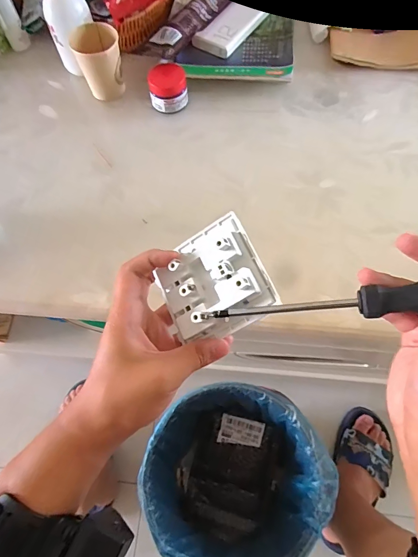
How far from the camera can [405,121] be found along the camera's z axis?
516 mm

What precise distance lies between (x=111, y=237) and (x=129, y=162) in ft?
0.402

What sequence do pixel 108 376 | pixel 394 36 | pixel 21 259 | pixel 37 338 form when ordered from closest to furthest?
pixel 108 376 < pixel 21 259 < pixel 394 36 < pixel 37 338

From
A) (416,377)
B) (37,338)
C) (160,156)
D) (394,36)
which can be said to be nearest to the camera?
(416,377)

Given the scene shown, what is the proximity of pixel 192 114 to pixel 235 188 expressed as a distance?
5.98 inches

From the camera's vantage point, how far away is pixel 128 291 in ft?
0.847

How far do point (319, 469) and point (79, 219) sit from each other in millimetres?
471

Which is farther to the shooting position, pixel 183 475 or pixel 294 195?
pixel 183 475

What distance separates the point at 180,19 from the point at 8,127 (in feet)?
1.029

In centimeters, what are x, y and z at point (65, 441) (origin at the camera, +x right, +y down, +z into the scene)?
(-9.3, 10.5, 22.8)

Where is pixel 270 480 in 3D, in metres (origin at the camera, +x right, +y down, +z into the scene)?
(0.104, 0.342, 0.599)

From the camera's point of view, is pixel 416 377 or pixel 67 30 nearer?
pixel 416 377

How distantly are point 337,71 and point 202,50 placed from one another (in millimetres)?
223

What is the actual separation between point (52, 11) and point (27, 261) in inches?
13.91

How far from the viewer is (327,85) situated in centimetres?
55.9

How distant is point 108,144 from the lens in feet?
1.723

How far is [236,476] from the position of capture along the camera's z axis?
61.1cm

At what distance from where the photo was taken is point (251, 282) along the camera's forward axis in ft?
0.802

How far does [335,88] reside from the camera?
55.6 cm

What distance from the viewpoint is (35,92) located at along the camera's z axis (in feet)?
1.904

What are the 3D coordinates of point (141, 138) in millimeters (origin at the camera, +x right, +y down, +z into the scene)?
(-101, -208, 527)

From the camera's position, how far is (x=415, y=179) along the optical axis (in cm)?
47.8
